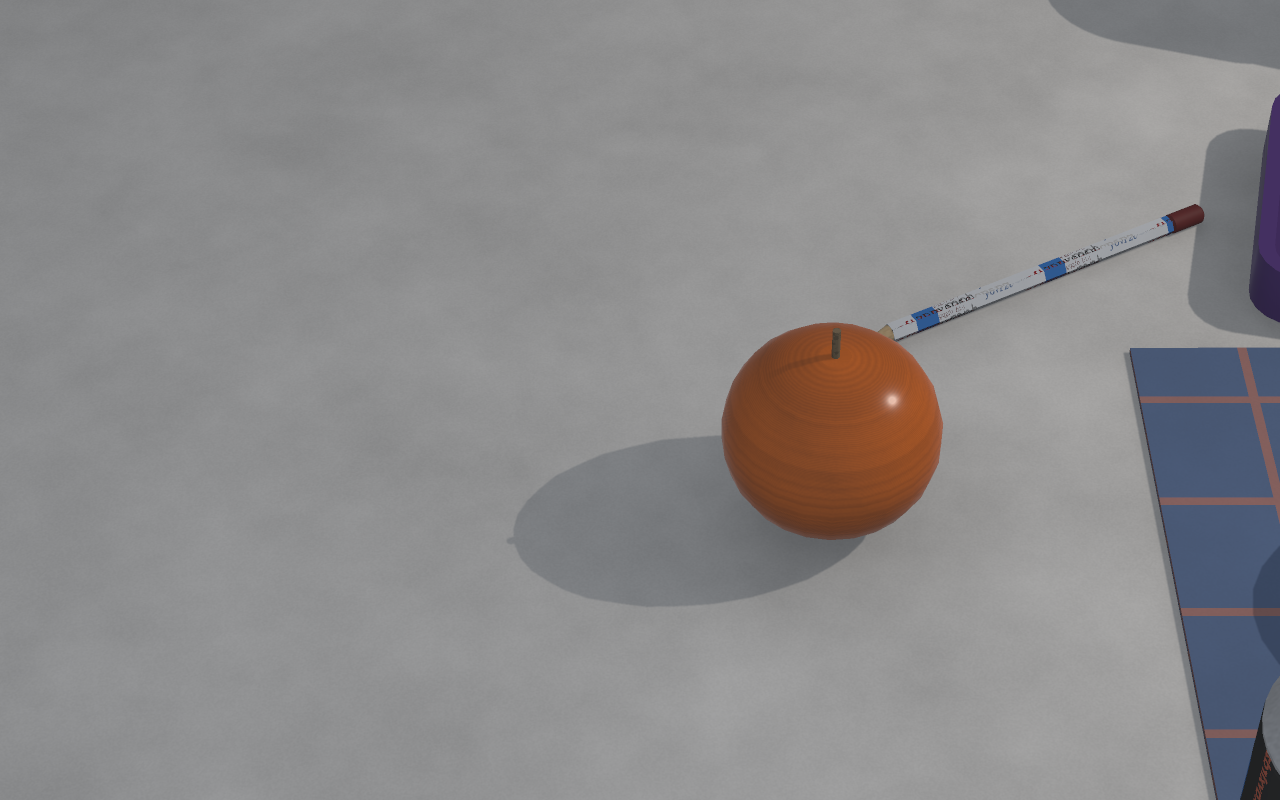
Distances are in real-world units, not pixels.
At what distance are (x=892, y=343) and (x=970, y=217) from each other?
0.145 meters

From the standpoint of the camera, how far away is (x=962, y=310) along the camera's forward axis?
0.802 meters

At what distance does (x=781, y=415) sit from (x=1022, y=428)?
10.9 cm

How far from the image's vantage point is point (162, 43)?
0.931 metres

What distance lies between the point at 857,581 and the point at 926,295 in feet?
0.442

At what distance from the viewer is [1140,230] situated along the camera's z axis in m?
0.827

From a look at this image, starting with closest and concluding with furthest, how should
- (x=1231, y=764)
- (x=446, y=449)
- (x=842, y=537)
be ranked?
(x=1231, y=764)
(x=842, y=537)
(x=446, y=449)

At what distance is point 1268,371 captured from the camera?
2.562 ft

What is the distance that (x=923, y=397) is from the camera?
2.312 ft

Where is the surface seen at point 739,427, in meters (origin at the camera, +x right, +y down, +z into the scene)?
(0.030, 0.008, 0.706)

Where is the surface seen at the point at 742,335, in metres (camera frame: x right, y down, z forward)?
(0.035, -0.022, 0.801)

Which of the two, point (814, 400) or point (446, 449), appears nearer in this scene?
point (814, 400)

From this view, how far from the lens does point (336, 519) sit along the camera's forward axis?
74.3 cm

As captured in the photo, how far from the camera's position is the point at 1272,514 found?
73.4 cm

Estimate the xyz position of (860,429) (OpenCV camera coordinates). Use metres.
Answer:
(0.064, 0.009, 0.691)

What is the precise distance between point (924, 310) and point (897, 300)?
0.64 inches

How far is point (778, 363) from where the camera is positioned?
27.76 inches

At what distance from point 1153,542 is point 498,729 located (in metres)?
0.210

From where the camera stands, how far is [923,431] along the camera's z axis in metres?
0.702

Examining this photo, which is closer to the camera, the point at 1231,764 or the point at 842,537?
the point at 1231,764

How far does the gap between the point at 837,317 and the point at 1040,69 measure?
0.165m

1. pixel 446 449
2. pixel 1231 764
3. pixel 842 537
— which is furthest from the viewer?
pixel 446 449
